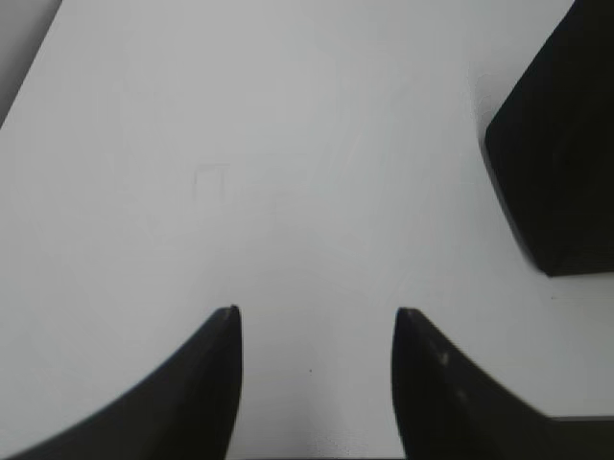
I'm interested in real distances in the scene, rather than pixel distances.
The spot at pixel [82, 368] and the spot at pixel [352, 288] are 18.3 cm apart.
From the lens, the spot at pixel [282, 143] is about 41.7 cm away.
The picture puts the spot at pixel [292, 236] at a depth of 35.7 cm.
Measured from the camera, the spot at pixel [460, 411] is 7.4 cm away.
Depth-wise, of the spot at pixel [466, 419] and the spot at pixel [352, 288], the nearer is the spot at pixel [466, 419].
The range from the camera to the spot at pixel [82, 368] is 30.2 cm.
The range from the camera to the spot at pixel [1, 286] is 33.9 cm.
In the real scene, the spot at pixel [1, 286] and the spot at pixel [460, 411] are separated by 36.0 cm, point to point.
